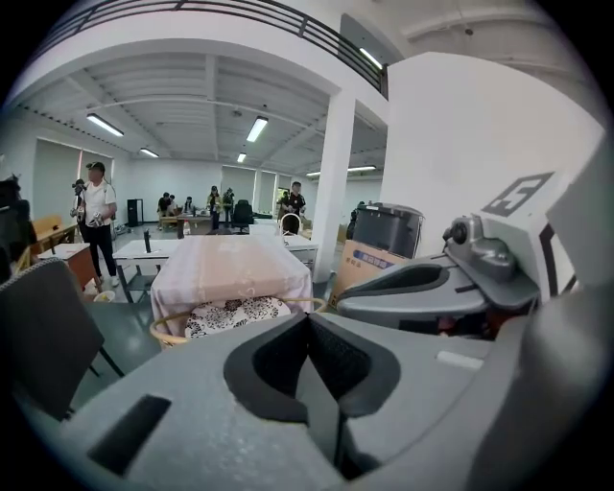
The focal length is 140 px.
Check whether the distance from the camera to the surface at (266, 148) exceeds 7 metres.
no
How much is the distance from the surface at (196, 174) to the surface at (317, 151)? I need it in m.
4.17 metres
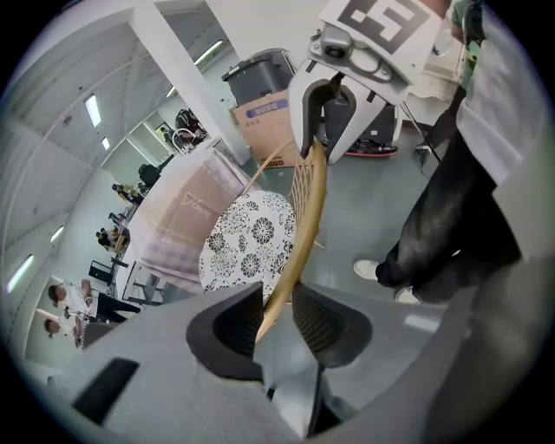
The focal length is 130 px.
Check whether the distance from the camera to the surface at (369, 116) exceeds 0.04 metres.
yes
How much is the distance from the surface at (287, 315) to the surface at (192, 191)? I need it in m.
0.81 metres
